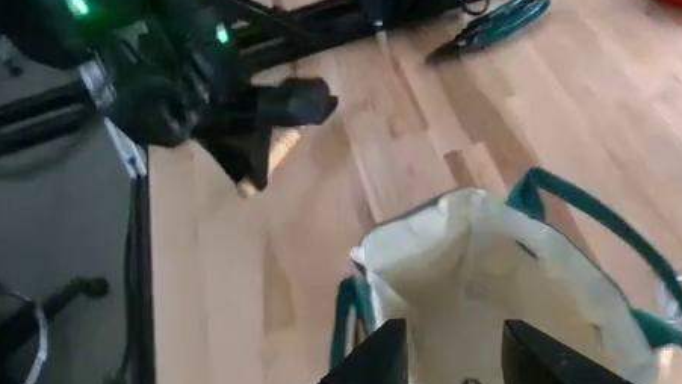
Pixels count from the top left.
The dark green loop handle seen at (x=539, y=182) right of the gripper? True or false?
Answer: True.
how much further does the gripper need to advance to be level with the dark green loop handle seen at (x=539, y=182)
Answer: 21.4 centimeters.
